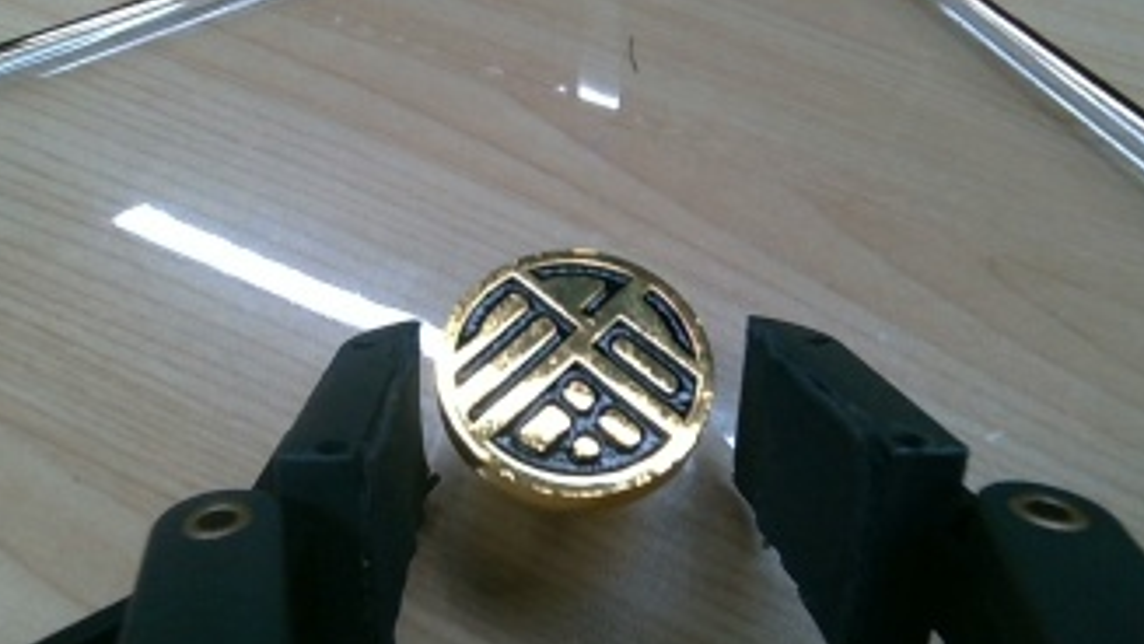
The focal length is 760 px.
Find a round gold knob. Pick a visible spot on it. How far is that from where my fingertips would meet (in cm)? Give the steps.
Where the fingertips would meet: at (576, 369), depth ≈ 11.2 cm
Round gold knob: at (575, 362), depth ≈ 8.8 cm
Forward = object depth − fingertip depth = 8.8 − 11.2 = -2.4 cm
Right of the fingertips ≈ -0.2 cm
Down from the fingertips ≈ -0.2 cm
Distance = √(forward² + right² + down²) = √((-2.4)² + (-0.2)² + (-0.2)²) = 2.4 cm
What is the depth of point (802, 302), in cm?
12.8
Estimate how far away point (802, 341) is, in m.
0.09
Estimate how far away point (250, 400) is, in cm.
11.8
